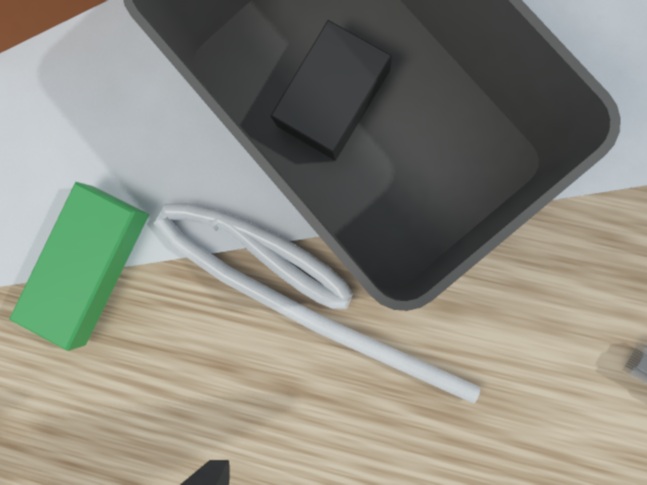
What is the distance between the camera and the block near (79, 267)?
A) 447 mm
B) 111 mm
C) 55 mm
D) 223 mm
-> D
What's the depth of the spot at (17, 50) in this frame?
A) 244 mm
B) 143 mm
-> A
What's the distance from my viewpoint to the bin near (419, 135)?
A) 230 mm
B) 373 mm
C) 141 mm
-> A
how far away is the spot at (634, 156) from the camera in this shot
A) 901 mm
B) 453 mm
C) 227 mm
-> C
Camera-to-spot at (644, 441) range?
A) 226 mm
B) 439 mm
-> A
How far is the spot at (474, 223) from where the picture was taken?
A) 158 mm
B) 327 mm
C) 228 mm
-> C
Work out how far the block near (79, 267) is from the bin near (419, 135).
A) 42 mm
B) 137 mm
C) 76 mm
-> B
